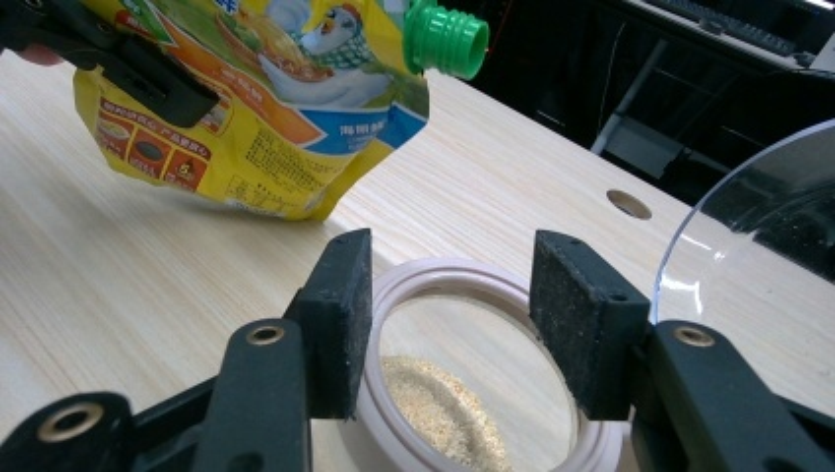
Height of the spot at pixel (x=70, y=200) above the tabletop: 0 mm
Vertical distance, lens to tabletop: 182 mm
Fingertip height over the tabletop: 112 mm
